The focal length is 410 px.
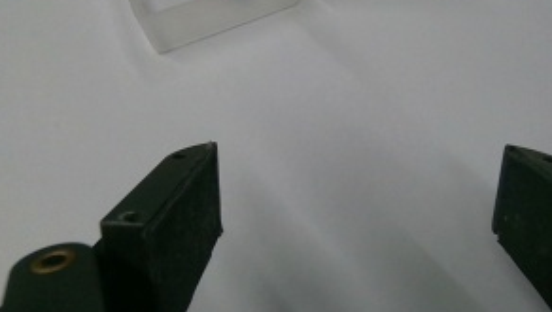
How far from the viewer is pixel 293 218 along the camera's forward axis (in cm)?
13.2

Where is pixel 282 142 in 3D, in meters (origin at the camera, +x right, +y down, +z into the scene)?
(0.003, -0.005, 0.148)

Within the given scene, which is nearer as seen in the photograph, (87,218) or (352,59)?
(87,218)

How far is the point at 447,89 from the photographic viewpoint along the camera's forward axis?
151mm

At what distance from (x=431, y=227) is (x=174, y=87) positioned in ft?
0.367

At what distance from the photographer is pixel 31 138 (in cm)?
16.7

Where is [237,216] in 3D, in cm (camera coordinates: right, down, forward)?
(-1.2, 1.9, 13.6)

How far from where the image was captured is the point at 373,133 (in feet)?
0.476

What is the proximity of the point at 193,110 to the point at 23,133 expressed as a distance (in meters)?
0.067

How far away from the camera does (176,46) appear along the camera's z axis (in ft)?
0.596

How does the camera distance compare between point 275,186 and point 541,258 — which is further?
point 275,186

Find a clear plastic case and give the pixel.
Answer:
(222,10)

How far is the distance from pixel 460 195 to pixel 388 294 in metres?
0.040

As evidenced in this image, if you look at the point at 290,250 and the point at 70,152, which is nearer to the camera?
the point at 290,250

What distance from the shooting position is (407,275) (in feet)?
0.385

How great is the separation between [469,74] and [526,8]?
51mm

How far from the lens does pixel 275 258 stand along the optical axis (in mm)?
126

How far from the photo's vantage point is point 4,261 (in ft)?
0.459
